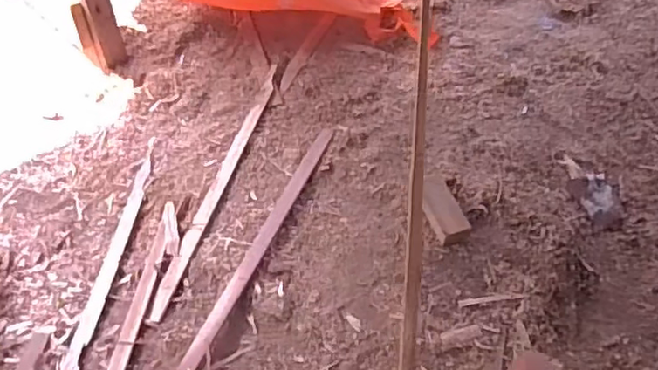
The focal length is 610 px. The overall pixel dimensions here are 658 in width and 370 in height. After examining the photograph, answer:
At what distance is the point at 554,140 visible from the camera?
1.018 meters

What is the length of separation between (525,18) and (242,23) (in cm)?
56.7

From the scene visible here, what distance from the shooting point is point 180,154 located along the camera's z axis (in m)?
0.993

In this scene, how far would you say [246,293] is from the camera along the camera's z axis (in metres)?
0.829

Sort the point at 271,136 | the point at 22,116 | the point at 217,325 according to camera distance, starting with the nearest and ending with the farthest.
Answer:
the point at 217,325 → the point at 271,136 → the point at 22,116

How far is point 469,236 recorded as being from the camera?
88.7 cm

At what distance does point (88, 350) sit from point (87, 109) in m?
0.468

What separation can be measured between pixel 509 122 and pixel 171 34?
0.630 metres

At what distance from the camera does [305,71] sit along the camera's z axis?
1.116 metres

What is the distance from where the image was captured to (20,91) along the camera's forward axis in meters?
1.219

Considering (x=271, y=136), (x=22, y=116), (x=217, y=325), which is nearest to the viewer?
(x=217, y=325)

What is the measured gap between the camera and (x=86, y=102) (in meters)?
1.094

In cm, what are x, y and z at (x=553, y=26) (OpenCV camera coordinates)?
(44.8, -31.6, 122.0)

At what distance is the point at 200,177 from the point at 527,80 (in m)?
0.607

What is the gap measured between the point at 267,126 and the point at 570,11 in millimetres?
687

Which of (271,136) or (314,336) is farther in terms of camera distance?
(271,136)

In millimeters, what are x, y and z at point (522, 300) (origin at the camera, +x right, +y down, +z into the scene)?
(261, 156, 826)

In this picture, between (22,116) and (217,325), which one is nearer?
(217,325)

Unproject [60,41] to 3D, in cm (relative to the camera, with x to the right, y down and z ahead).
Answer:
(-58.7, -31.4, 133.9)

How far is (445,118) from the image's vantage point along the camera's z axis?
3.437ft

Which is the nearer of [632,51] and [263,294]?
[263,294]

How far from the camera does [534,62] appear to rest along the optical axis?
1.147m

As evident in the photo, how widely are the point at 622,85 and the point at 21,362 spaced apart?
1046mm
